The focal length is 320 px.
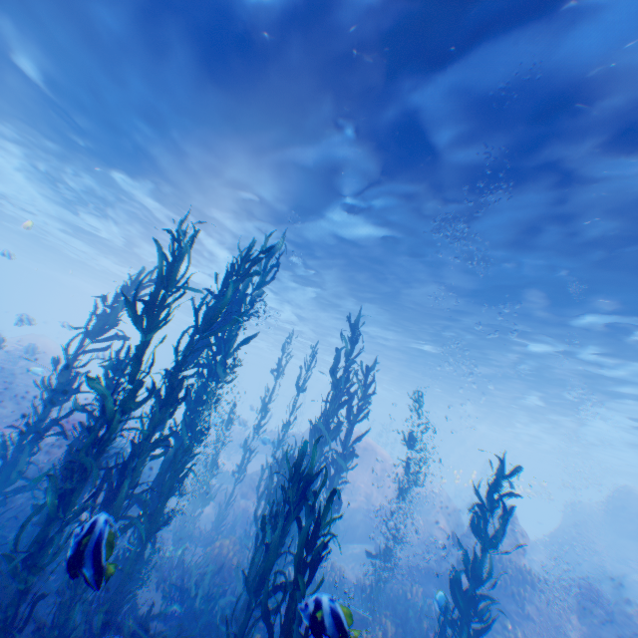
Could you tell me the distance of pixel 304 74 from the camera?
24.5 ft

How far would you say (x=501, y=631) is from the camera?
10414 mm

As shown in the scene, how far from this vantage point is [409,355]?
89.8 ft

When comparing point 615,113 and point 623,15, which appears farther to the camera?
point 615,113

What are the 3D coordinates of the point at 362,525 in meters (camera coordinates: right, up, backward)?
(2.27, -10.81, -16.67)

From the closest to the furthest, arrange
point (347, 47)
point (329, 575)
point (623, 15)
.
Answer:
1. point (623, 15)
2. point (347, 47)
3. point (329, 575)

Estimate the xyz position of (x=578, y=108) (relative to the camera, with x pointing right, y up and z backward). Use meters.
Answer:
(5.06, 4.11, -6.22)

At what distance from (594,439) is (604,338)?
91.0ft

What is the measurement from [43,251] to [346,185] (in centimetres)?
4780

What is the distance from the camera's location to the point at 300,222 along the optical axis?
13.5 metres

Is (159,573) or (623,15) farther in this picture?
(159,573)

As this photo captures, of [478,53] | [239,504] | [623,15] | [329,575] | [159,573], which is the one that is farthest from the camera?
[239,504]

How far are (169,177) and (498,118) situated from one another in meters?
12.5

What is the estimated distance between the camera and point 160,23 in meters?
7.50

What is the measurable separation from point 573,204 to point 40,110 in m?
18.6

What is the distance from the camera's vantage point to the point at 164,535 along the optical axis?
1055 centimetres

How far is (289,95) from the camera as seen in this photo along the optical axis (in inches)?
319

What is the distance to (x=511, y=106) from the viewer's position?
21.6 feet

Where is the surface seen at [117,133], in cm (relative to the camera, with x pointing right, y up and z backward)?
(-764, 703, -1207)

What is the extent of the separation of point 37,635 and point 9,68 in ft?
51.6

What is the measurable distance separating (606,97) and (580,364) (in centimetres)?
1572

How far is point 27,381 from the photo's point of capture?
17031mm
